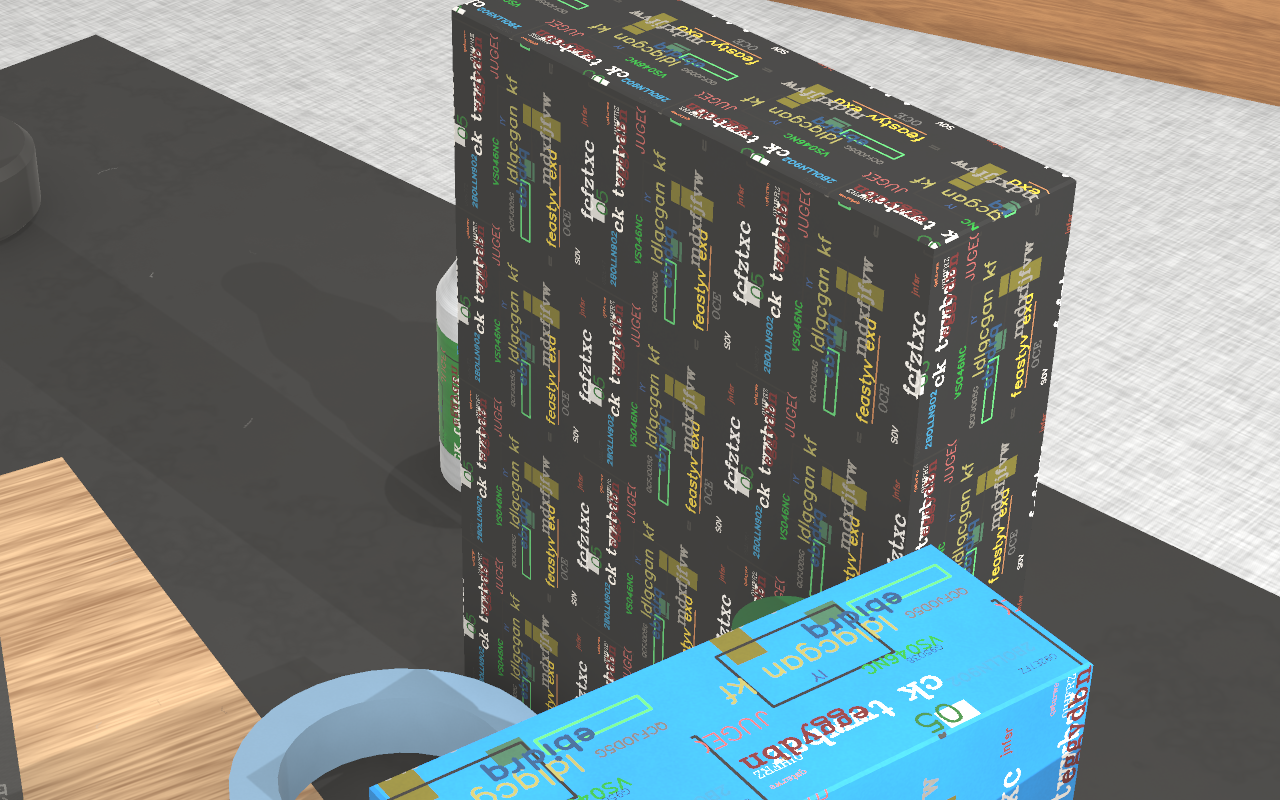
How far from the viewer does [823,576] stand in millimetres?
710

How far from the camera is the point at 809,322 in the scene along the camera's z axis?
67.5 cm

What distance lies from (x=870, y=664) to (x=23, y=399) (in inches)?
21.36

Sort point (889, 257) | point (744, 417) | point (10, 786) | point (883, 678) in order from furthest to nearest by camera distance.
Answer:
point (10, 786) → point (744, 417) → point (889, 257) → point (883, 678)

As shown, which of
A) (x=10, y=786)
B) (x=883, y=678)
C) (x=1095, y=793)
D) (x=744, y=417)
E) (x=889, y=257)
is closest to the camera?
(x=883, y=678)

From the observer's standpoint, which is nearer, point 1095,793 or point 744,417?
point 744,417

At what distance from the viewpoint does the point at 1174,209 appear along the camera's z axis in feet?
8.77

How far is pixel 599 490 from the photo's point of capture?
77.8 cm

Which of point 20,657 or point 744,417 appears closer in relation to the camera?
point 744,417

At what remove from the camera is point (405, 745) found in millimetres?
855

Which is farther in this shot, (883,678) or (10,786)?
(10,786)

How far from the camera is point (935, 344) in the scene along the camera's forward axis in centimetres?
64.8

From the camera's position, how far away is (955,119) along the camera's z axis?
9.322 ft

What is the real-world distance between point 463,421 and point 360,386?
238 mm

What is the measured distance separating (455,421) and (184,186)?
0.947 ft

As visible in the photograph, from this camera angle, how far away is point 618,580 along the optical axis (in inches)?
31.02

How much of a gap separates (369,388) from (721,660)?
18.84 inches

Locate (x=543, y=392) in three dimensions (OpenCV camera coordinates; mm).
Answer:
(-30, -2, 781)

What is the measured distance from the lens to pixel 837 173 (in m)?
0.66

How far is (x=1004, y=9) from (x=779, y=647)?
2.46 metres

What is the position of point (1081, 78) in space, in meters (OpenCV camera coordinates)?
(0.514, -0.375, 2.939)

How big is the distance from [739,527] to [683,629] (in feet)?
0.18

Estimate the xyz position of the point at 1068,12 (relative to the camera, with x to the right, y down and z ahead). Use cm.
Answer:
(50.0, -45.2, 294.3)
